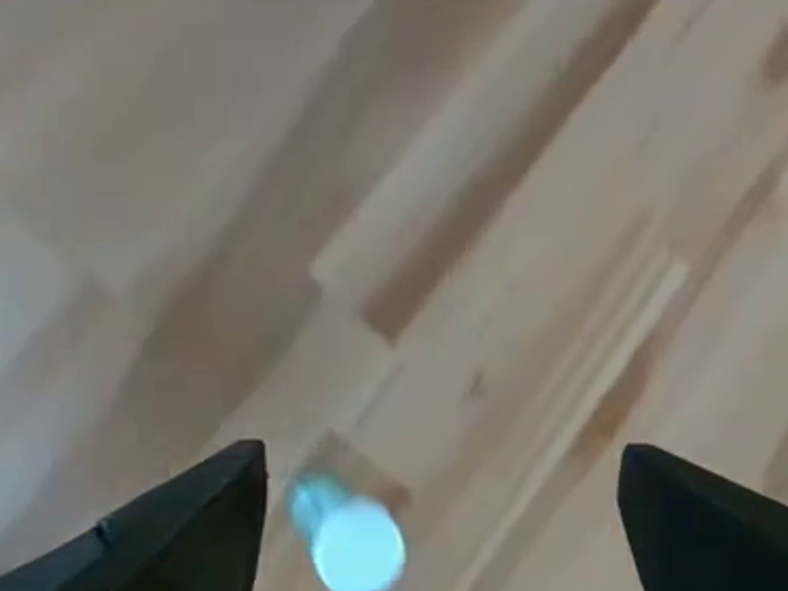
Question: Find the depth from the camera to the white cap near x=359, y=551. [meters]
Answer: Depth: 0.202 m.

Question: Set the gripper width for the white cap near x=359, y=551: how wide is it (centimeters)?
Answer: roughly 2.7 cm

